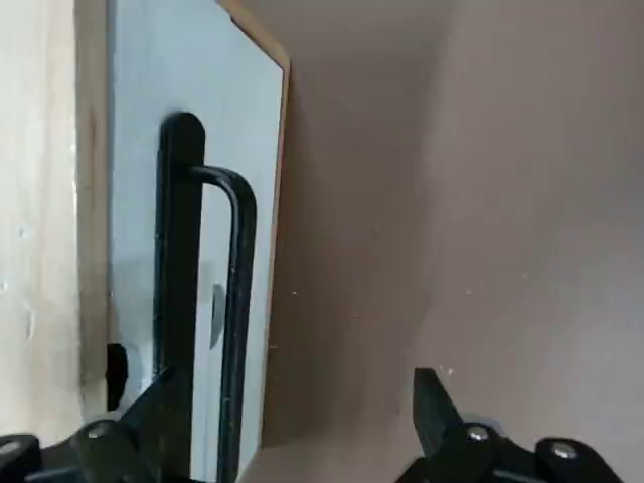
To center on the black handle at column 240, row 302, the arm must translate left.
In the wrist view, the vertical jog that puts the tool tip in line with the black handle at column 240, row 302 is 2.8 centimeters up.
